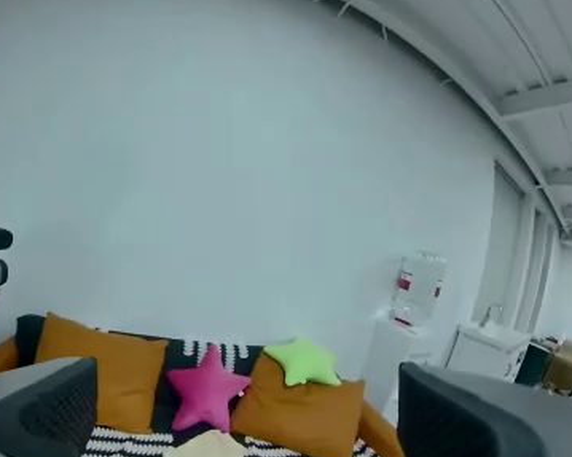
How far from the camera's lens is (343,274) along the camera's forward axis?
1.397 metres

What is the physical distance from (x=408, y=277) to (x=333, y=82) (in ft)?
4.175

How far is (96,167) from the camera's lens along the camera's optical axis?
844mm

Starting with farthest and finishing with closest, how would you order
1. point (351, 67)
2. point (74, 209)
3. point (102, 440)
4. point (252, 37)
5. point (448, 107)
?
point (448, 107) > point (351, 67) > point (252, 37) > point (74, 209) > point (102, 440)

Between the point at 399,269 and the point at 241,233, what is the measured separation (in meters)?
1.109

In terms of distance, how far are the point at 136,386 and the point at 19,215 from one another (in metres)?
0.924

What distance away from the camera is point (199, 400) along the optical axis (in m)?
0.808

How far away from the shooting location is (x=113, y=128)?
0.870 m

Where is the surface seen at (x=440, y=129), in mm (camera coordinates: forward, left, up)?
(1789, -1254, 788)

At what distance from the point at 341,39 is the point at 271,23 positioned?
0.481 m

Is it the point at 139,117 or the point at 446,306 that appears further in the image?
the point at 446,306

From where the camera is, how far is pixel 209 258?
1.071 metres

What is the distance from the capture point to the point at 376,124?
1.485 m

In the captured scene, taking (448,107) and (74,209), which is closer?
(74,209)

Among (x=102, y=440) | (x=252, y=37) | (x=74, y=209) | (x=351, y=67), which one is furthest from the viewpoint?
(x=351, y=67)

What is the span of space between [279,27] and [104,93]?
3.339 ft

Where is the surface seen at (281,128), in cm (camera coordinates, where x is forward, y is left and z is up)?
(120.8, 1.4, 51.4)

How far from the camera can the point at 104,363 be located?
2.266 feet

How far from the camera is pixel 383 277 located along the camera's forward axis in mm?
1536

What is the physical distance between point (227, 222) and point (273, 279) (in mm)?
375

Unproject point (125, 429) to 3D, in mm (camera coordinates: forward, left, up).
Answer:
(607, 574, -764)

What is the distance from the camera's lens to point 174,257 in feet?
3.288

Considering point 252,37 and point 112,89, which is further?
point 252,37
